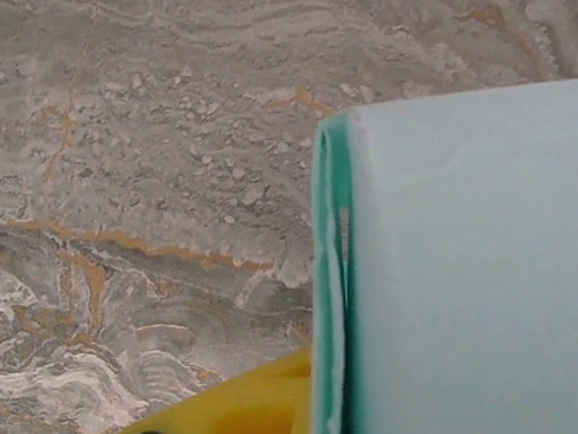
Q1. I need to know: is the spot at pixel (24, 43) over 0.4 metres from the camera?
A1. no

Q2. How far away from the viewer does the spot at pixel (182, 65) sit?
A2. approx. 15.6 centimetres

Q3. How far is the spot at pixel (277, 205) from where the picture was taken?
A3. approx. 15.9 centimetres

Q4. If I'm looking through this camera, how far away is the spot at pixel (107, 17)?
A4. approx. 15.4 centimetres

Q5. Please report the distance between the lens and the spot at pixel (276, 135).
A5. approx. 15.8 centimetres

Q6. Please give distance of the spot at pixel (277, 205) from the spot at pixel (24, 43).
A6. approx. 8.3 centimetres

